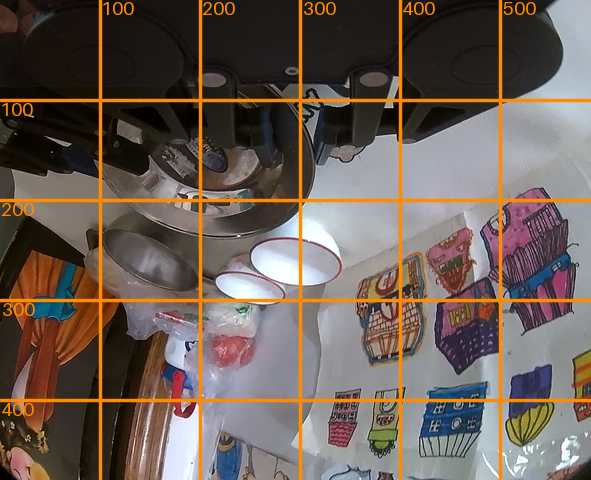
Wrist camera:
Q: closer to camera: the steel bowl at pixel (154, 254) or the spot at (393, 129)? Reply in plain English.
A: Pretty sure it's the spot at (393, 129).
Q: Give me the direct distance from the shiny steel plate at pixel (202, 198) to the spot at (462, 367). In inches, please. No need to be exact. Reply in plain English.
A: Looks like 10 inches.
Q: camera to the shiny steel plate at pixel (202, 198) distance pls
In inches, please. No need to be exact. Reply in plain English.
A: Around 8 inches.
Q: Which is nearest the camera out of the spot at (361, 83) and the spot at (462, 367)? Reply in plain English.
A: Going with the spot at (361, 83).
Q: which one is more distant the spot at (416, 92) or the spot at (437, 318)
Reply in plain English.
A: The spot at (437, 318), it's more distant.
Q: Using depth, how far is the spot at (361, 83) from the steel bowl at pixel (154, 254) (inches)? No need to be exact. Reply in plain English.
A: approx 13 inches
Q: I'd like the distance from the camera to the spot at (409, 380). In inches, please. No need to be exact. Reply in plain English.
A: That's 8 inches.
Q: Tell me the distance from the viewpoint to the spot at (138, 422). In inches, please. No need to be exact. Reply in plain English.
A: The depth is 15 inches.
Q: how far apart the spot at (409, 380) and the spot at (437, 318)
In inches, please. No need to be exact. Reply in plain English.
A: ~2 inches
